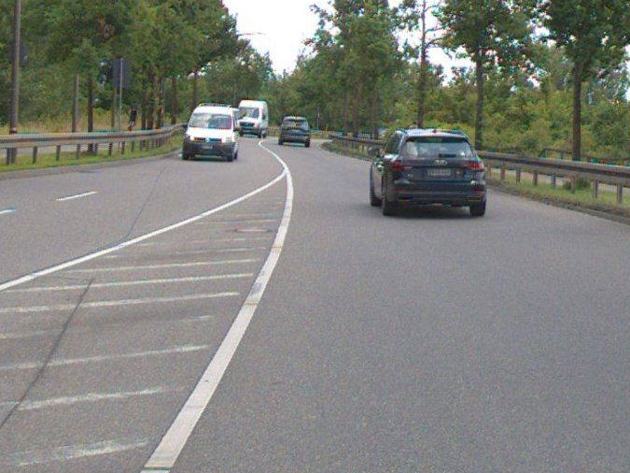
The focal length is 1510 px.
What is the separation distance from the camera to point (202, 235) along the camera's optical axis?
2149 cm

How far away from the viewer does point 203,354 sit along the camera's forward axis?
10559 mm

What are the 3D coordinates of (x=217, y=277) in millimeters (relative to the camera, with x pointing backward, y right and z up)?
(-15637, -998, -386)

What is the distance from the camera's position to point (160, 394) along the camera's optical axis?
353 inches

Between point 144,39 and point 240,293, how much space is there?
3459 cm

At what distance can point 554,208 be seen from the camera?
2879cm

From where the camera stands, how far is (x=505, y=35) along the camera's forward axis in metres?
45.8

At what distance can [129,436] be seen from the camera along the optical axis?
7.80 m

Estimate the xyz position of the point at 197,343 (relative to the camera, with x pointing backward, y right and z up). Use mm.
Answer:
(-11166, -850, -735)

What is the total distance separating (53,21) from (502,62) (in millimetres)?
14066

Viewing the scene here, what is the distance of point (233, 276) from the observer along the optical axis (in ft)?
51.5

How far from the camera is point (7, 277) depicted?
50.9 feet

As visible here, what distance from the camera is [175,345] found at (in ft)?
36.3

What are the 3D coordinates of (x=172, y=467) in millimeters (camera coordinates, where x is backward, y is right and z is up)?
(-7061, -649, -1001)
